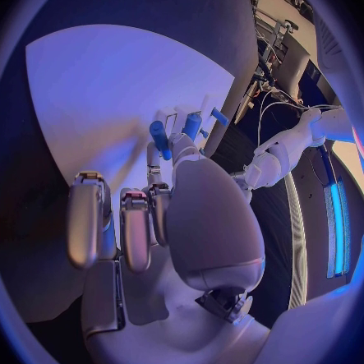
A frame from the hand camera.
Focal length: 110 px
* **the spot at [141, 84] distance to camera:** 7.7 cm.
* **camera proximity the spot at [136, 114] vs the spot at [186, 109]:** The spot at [136, 114].
* **camera depth of the spot at [125, 136]:** 9.7 cm.
* **3D distance between the spot at [186, 109] and the spot at [227, 91]:** 20.8 cm.
* **straight-line distance the spot at [125, 136] to the spot at [141, 84]:** 4.4 cm.
